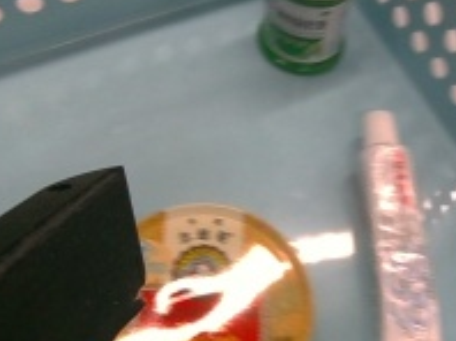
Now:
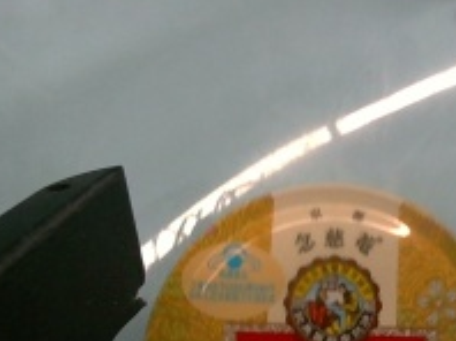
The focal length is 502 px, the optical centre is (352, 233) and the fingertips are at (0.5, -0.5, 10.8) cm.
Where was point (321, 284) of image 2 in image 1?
[194, 261]
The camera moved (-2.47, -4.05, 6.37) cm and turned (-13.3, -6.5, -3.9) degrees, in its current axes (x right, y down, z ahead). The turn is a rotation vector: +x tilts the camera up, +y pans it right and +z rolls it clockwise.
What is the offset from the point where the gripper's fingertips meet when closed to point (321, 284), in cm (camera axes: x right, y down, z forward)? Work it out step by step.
Same point in image 1: (194, 261)
Lens distortion: small
Without the rotation = (194, 261) rotated by (13.3, 6.5, 3.9) degrees = (255, 136)
Parallax in y = 136 - 284 = -148 px
Pixels from centre = 136 - 233 = -97 px
Depth = (focal length · move down - pixels from centre · move ahead) / parallax = (502 · (-4.05) - (-97) · 6.37) / (-148) = (-2033.1 - (-617.89)) / (-148) = -1415.21 / (-148) = 9.6 cm
Right of the camera = (x - centre x) · depth / focal length = (321 - 352) · 9.6 / 502 = -0.6 cm
Down from the camera = (y - centre y) · depth / focal length = (284 - 233) · 9.6 / 502 = 1.0 cm
Offset = (right, down, depth) - fingertips = (-0.6, 1.0, 9.6) - (0.5, -0.5, 10.8) = (-1.1, 1.5, -1.2) cm
Is that point where the fingertips would close? maybe
